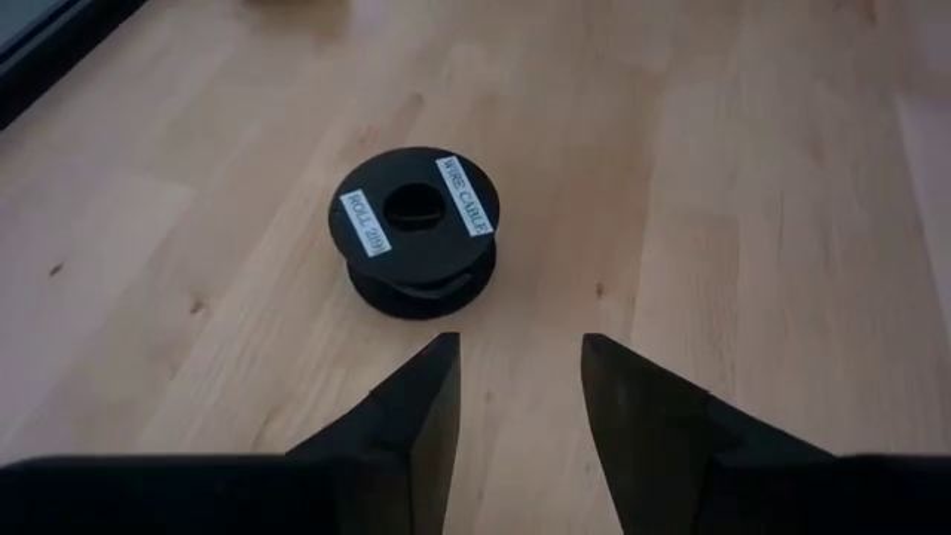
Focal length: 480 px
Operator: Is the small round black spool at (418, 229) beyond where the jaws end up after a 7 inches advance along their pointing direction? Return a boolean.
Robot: False
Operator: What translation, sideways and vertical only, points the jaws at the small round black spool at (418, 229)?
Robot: Lining the jaws up with the small round black spool at (418, 229) requires a translation of 1.3 inches left and 0.3 inches up.
